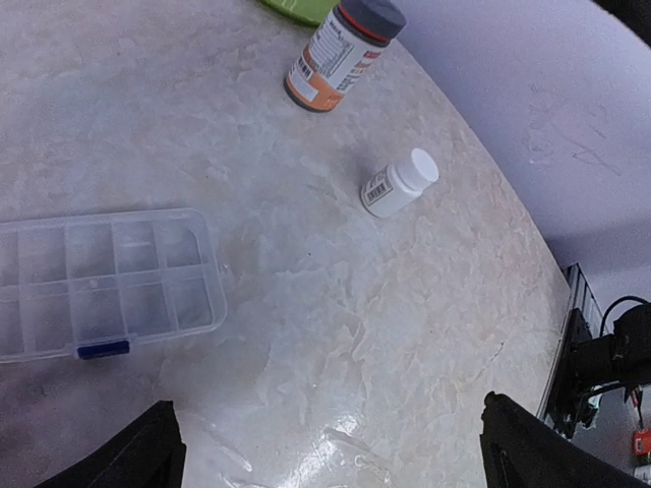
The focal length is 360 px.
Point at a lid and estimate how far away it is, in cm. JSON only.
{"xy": [380, 17], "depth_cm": 21.6}
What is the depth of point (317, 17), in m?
0.362
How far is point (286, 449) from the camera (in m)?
0.178
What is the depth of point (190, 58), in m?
0.252
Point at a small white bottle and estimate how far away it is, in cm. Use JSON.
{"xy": [403, 180], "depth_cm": 25.3}
